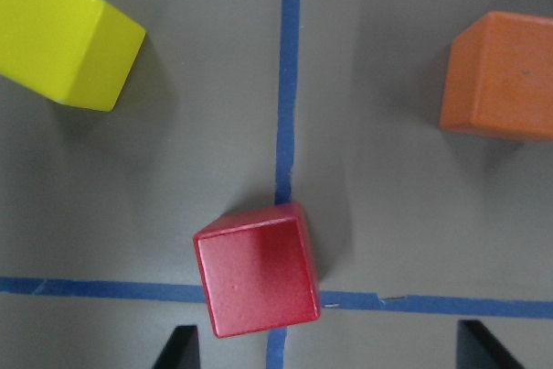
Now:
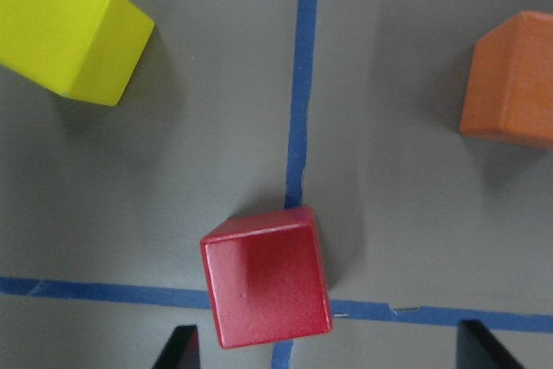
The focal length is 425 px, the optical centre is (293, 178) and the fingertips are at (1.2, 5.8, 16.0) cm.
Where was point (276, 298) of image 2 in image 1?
[267, 288]
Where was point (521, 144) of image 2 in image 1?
[497, 137]
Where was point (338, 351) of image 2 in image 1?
[330, 339]
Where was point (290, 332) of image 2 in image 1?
[280, 321]
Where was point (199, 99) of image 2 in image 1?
[190, 102]
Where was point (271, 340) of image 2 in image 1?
[263, 328]
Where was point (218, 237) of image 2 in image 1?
[209, 233]
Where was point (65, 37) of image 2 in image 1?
[60, 48]
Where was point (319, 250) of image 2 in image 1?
[307, 243]
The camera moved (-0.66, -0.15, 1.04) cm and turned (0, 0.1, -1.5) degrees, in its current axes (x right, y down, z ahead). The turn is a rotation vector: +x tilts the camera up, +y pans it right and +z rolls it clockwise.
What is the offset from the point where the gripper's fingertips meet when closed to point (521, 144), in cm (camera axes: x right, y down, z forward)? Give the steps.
Same point in image 1: (497, 137)
Lens distortion: small
With the camera's turn undone = (497, 137) rotated by (0, -0.1, 1.5) degrees = (497, 142)
Parallax in x = 497 - 521 = -24 px
Pixels from centre = 497 - 293 = 204 px
Depth = (focal length × move right - pixels from centre × move ahead) / parallax = (425 × (-0.66) - 204 × 1.04) / (-24) = (-280.5 - 212.16) / (-24) = -492.66 / (-24) = 20.5 cm
Right of the camera = (x - centre x) × depth / focal length = (521 - 293) × 20.5 / 425 = 11.0 cm
Down from the camera = (y - centre y) × depth / focal length = (144 - 178) × 20.5 / 425 = -1.6 cm
From the fingertips = (right, down, depth) - fingertips = (11.0, -1.6, 20.5) - (1.2, 5.8, 16.0) = (9.8, -7.4, 4.5) cm
Would closing now pinch that exact spot? no
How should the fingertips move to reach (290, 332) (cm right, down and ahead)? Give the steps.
Same point in image 1: (280, 321)
Lens distortion: small
With the camera's turn undone = (280, 321) rotated by (0, -0.1, 1.5) degrees = (276, 321)
Parallax in x = 276 - 290 = -14 px
Pixels from centre = 276 - 293 = -17 px
Depth = (focal length × move right - pixels from centre × move ahead) / parallax = (425 × (-0.66) - (-17) × 1.04) / (-14) = (-280.5 - (-17.68)) / (-14) = -262.82 / (-14) = 18.8 cm
Right of the camera = (x - centre x) × depth / focal length = (290 - 293) × 18.8 / 425 = -0.1 cm
Down from the camera = (y - centre y) × depth / focal length = (332 - 178) × 18.8 / 425 = 6.8 cm
From the fingertips = (right, down, depth) - fingertips = (-0.1, 6.8, 18.8) - (1.2, 5.8, 16.0) = (-1.3, 1.0, 2.8) cm
Would closing now pinch that exact spot? no
